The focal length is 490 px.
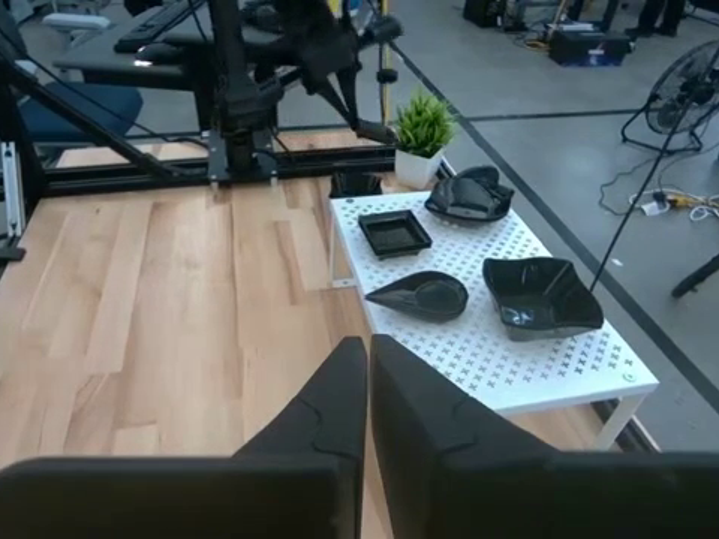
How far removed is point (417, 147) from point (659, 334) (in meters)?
1.551

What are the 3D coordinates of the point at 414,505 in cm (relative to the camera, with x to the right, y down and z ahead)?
(0.8, 3.5, 7.2)

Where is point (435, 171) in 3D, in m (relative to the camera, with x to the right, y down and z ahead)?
(0.136, -0.179, 0.899)

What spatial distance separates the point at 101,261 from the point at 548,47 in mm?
4509

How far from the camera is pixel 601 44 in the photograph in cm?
403.7

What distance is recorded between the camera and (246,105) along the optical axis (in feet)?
2.530

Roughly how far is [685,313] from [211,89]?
1.943 meters

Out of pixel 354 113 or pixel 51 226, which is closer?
pixel 354 113

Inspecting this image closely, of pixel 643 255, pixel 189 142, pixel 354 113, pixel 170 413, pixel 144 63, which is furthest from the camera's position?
pixel 643 255

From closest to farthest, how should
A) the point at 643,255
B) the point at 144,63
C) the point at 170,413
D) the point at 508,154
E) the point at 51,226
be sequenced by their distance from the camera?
the point at 170,413, the point at 51,226, the point at 144,63, the point at 643,255, the point at 508,154

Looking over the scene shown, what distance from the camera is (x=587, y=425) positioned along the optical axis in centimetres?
53.7

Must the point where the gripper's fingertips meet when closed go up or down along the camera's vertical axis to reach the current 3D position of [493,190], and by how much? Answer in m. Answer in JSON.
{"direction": "up", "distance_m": 0.112}

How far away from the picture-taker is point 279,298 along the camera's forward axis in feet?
2.156

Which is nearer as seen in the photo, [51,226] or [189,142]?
[51,226]

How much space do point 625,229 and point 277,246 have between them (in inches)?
85.94

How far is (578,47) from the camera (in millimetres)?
4049

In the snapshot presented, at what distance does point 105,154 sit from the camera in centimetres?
92.4

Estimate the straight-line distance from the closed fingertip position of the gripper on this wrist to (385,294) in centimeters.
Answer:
33.6

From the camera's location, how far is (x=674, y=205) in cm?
260.1

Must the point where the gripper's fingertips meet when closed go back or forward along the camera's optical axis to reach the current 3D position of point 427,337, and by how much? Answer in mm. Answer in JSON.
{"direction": "forward", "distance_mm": 330}

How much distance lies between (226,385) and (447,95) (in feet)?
11.332

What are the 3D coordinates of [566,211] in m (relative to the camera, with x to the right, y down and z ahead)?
(1.035, -0.289, 2.512)

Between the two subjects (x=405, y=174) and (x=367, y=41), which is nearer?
(x=367, y=41)

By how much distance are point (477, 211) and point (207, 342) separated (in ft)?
1.180

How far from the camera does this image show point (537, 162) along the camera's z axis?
2.877 meters

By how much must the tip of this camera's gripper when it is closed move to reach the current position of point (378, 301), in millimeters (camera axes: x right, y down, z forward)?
(14, 10, 333)

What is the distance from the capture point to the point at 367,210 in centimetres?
58.7
